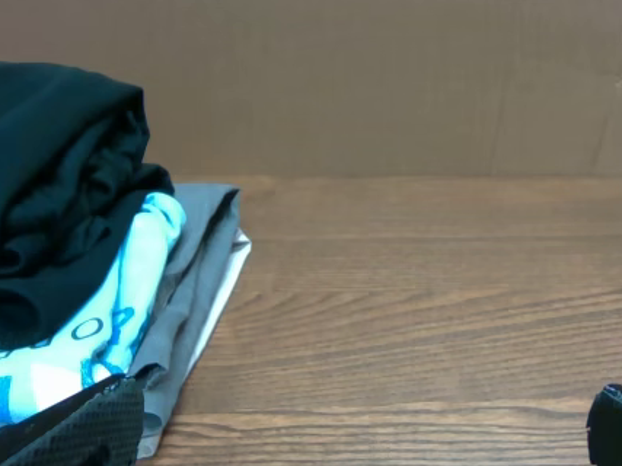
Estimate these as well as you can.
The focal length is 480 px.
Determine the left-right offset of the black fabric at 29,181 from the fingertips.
left by 17.7 cm
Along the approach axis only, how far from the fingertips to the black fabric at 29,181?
16.0 cm
